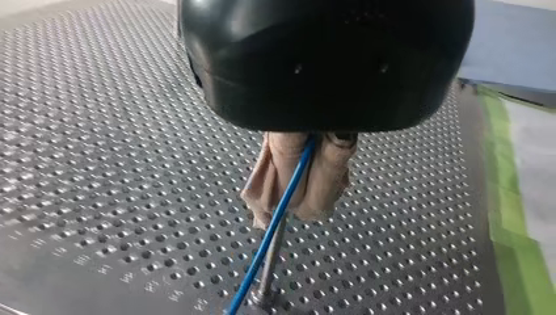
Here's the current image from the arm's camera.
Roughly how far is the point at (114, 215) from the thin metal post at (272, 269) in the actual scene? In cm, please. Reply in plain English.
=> Just about 15.7 centimetres.
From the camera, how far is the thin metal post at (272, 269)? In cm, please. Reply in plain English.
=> Maybe 28.4 centimetres.
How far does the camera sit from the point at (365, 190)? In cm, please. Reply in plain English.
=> Maybe 43.6 centimetres.
